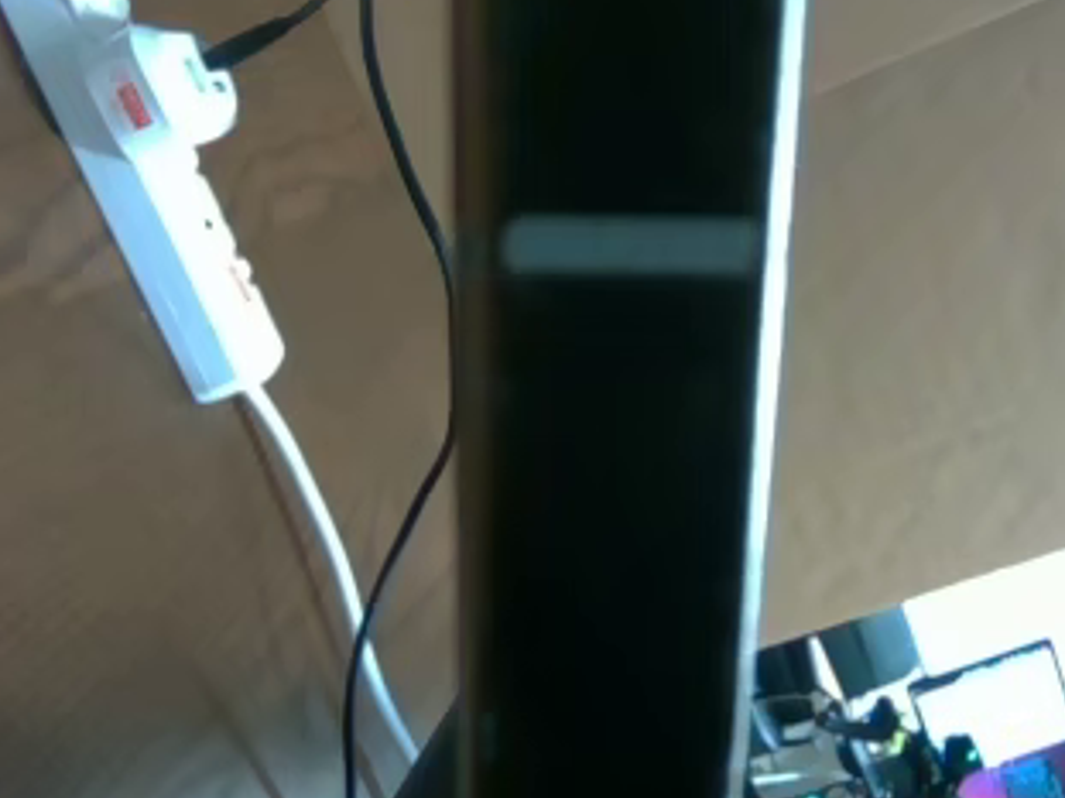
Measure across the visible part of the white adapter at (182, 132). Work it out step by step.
True size ≈ 6.6 cm
Opposite edges: (88, 180), (235, 106)
Apparent size = sqrt((235 - 88)^2 + (180 - 106)^2) = 165 px
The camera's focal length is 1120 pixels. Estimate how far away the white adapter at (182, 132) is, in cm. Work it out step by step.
Distance = focal length * true size / apparent size = 1120 * 6.6 / 165 = 44.8 cm
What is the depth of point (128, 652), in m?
0.37
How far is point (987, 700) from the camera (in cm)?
251.8
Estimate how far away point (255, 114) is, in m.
0.64
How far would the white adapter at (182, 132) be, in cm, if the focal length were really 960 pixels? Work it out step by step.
Distance = focal length * true size / apparent size = 960 * 6.6 / 165 = 38.4 cm
